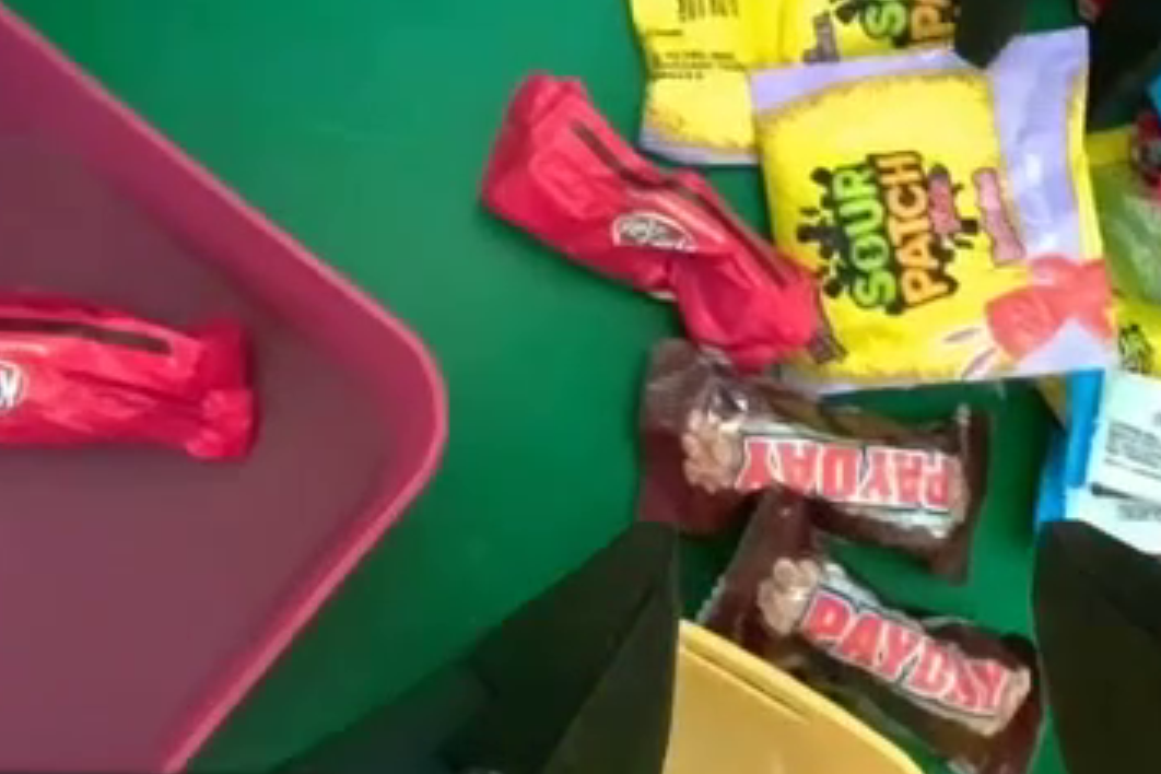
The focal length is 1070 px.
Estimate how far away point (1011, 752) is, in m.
0.253
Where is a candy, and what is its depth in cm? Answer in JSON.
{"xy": [736, 441], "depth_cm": 23.6}
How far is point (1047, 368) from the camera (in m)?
0.249
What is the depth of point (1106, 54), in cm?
25.5
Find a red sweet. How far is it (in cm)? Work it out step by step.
Position in the image: (634, 218)
Edge pixels: (504, 122), (796, 351)
Size in pixels = √((796 − 504)² + (351 − 122)²) = 371 px
Real size ≈ 8.5 cm
Distance = focal length × real size / size in pixels = 1070 × 8.5 / 371 = 24.5 cm
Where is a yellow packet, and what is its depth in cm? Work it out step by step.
Position in the image: (926, 182)
Edge pixels: (917, 50), (961, 378)
Size in pixels = √((961 − 917)² + (378 − 50)²) = 331 px
Real size ≈ 7.9 cm
Distance = focal length × real size / size in pixels = 1070 × 7.9 / 331 = 25.5 cm
